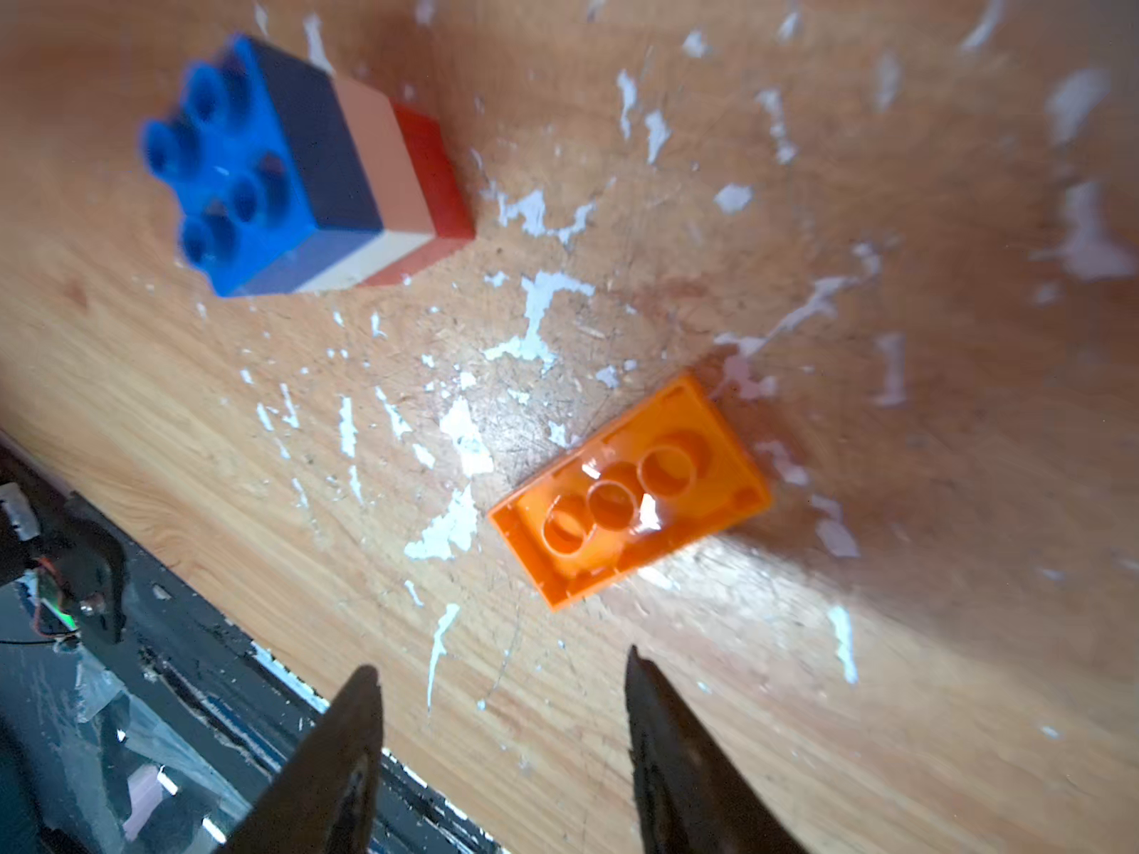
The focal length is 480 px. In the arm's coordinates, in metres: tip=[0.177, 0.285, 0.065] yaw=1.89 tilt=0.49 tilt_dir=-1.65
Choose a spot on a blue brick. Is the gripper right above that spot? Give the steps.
Blue brick: at (250, 149)
Spot straight below the gripper: (573, 578)
Offset right in the picture ≈ -0.044 m
Offset up in the picture ≈ 0.093 m
Picture right, in the arm's axes = (cos(yaw), sin(yaw)) = (cos(1.89), sin(1.89)) = (-0.314, 0.949)
Picture up, in the arm's axes = (-sin(yaw), cos(yaw)) = (-0.949, -0.314)
Move = offset right * picture right + offset up * picture up = -0.044 * (-0.314, 0.949) + 0.093 * (-0.949, -0.314) = (-0.074, -0.071) m
Target = tip + move = (0.177, 0.285) + (-0.074, -0.071) = (0.103, 0.214) m
Length of the move = sqrt((-0.074)^2 + (-0.071)^2) = 0.103 m
Lined up (within 0.02 m)? 0.103 >= 0.02, so no
